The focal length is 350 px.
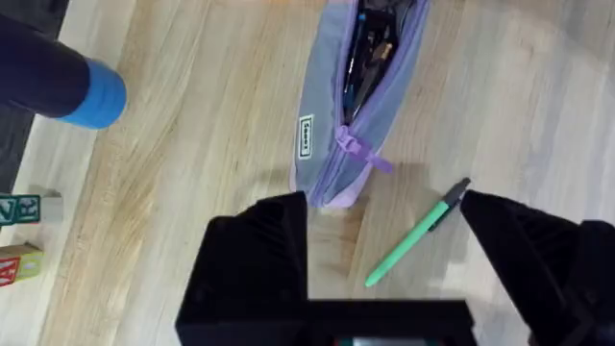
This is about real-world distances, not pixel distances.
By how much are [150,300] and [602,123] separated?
1.637 ft

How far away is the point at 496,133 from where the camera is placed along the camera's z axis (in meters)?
0.352

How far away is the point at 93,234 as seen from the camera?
1.313ft

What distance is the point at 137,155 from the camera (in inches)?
15.75

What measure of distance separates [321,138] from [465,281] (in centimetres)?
20.6

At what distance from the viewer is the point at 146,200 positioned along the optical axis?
0.395 m

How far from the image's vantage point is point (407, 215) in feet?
1.171

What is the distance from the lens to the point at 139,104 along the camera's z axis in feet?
1.326

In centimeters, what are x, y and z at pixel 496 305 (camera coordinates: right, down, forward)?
(18.6, 12.5, 34.1)

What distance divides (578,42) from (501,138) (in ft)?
0.398

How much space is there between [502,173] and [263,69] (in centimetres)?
27.1

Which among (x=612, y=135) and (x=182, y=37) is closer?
(x=612, y=135)

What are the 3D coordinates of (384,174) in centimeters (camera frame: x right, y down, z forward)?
(8.3, -0.2, 36.3)

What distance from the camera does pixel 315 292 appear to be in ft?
1.194

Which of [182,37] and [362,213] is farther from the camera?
[182,37]

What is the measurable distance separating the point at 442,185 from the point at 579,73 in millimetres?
173

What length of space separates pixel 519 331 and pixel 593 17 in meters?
0.317

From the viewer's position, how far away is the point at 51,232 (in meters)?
0.407

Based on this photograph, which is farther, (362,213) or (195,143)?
(195,143)

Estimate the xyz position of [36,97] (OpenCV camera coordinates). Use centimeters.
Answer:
(-24.1, -7.1, 31.4)

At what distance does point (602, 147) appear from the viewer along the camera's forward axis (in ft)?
1.110
